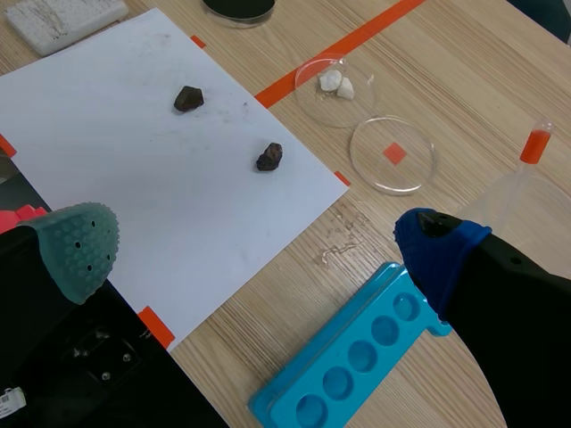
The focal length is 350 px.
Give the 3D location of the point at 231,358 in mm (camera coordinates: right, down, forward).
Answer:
(-47, 115, 271)

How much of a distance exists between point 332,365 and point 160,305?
143 mm

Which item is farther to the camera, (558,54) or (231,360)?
(558,54)

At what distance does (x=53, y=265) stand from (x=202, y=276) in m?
0.210

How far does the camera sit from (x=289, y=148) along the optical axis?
347mm

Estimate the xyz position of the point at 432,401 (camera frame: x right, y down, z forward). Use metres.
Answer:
(0.115, 0.154, 0.280)

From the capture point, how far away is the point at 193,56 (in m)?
0.372

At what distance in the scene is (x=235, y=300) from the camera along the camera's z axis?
0.944 ft

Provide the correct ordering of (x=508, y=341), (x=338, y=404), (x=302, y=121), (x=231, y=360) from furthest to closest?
1. (x=302, y=121)
2. (x=231, y=360)
3. (x=338, y=404)
4. (x=508, y=341)

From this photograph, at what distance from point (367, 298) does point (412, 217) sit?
0.655 feet

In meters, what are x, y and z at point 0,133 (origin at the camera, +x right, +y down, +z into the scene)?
(-0.262, -0.071, 0.310)

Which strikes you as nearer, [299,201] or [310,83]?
[299,201]

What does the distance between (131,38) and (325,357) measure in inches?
14.56

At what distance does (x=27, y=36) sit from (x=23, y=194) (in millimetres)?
167

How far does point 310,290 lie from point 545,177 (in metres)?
0.297

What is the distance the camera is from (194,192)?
1.037ft

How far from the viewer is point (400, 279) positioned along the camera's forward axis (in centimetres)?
29.5

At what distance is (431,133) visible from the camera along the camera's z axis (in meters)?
0.381

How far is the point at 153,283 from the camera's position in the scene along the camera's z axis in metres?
0.283

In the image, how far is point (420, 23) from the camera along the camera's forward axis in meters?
0.444

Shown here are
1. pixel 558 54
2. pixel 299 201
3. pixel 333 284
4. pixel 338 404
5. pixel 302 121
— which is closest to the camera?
pixel 338 404

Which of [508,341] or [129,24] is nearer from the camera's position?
[508,341]

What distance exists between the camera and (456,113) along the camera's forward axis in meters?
0.397
